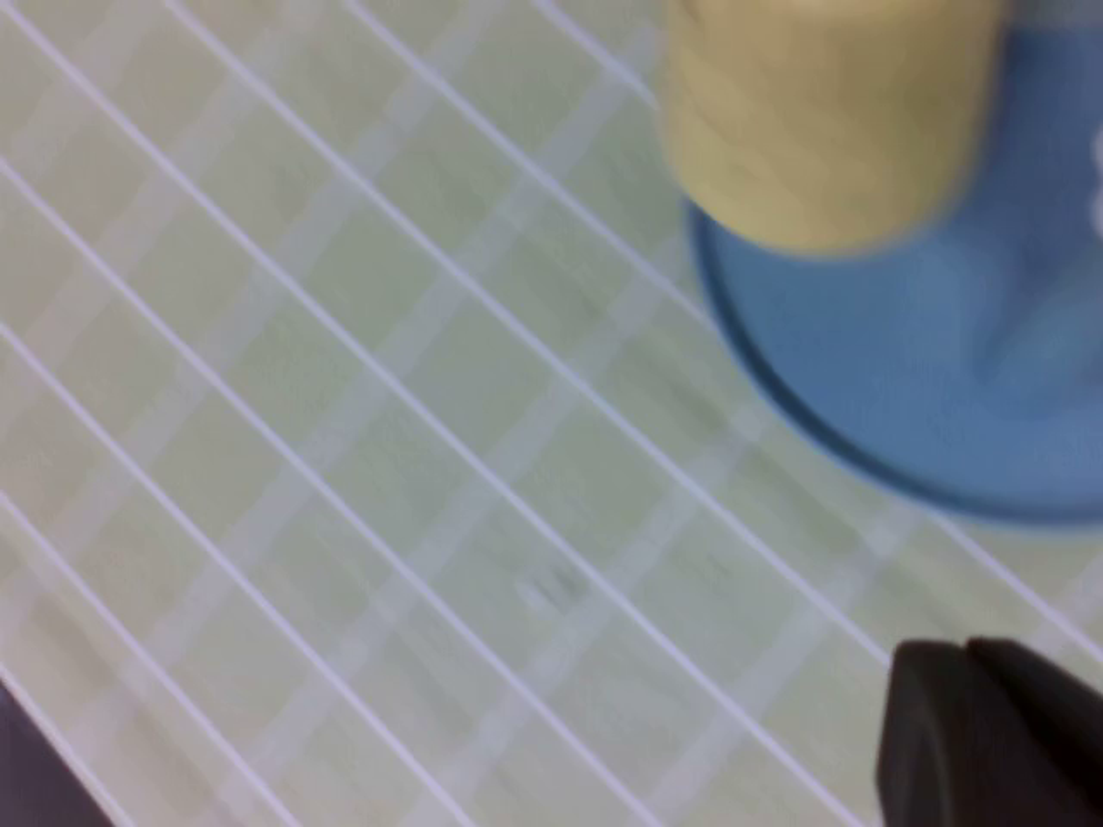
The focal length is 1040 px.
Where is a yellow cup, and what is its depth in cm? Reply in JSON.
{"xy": [824, 119], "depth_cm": 21.5}
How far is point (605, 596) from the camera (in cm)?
32.0
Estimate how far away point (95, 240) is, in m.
0.368
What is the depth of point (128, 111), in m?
0.371
